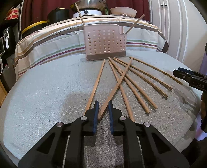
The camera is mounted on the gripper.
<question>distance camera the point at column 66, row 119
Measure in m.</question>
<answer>0.112 metres</answer>
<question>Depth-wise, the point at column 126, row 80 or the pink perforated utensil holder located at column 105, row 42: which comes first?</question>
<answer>the point at column 126, row 80</answer>
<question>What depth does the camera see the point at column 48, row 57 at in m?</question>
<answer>0.437 metres</answer>
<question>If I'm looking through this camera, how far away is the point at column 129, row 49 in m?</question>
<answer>0.513 metres</answer>
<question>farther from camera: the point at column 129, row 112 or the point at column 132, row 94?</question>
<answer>the point at column 132, row 94</answer>
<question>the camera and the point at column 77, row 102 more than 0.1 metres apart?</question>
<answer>yes</answer>
